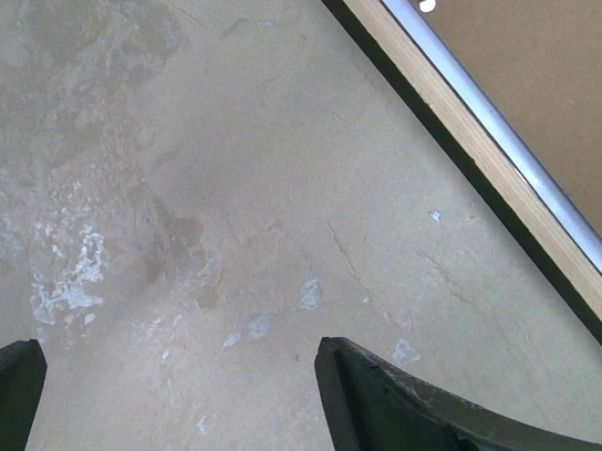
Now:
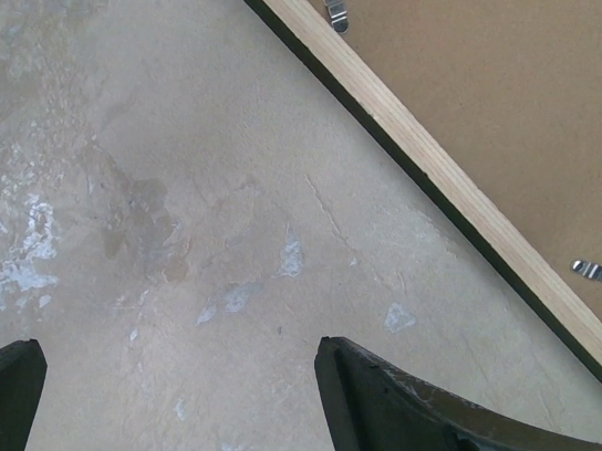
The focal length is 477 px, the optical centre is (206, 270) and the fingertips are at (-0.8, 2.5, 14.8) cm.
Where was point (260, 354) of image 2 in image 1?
[278, 378]
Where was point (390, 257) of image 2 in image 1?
[398, 297]
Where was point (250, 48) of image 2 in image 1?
[282, 111]
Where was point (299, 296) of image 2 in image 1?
[315, 328]
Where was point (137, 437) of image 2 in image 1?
[162, 448]
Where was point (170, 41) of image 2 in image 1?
[214, 102]
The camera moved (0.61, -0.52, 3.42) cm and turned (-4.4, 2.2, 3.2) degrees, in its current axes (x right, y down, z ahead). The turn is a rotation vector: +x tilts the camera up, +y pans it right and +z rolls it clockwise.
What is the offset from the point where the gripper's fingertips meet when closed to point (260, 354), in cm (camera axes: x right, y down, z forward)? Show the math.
Match in image 1: (278, 378)
Lens distortion: small
With the camera's turn undone = (278, 378) rotated by (4.4, -2.2, -3.2) degrees = (263, 336)
Shift in y = 336 − 354 = -18 px
Pixels from centre = 336 − 270 = 66 px
Depth = (focal length × move down − pixels from centre × move ahead) ÷ shift = (477 × (-0.52) − 66 × 3.42) ÷ (-18) = (-248.04 − 225.72) ÷ (-18) = -473.76 ÷ (-18) = 26.3 cm
Right of the camera = (x − centre x) × depth ÷ focal length = (260 − 206) × 26.3 ÷ 477 = 3.0 cm
Down from the camera = (y − centre y) × depth ÷ focal length = (354 − 270) × 26.3 ÷ 477 = 4.6 cm
Offset = (right, down, depth) − fingertips = (3.0, 4.6, 26.3) − (-0.8, 2.5, 14.8) = (3.8, 2.1, 11.5) cm
If I closed now, would that point be between the fingertips? no
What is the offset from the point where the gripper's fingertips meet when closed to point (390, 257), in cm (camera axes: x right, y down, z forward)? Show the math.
Match in image 1: (398, 297)
Lens distortion: small, but there's too little parallax to triangulate reliably
Depth ≈ 25.7 cm
Right of the camera = (x − centre x) × depth ÷ focal length = (390 − 206) × 25.7 ÷ 477 = 9.9 cm
Down from the camera = (y − centre y) × depth ÷ focal length = (257 − 270) × 25.7 ÷ 477 = -0.7 cm
Offset = (right, down, depth) − fingertips = (9.9, -0.7, 25.7) − (-0.8, 2.5, 14.8) = (10.7, -3.2, 10.9) cm
If I closed now, would that point be between the fingertips? no
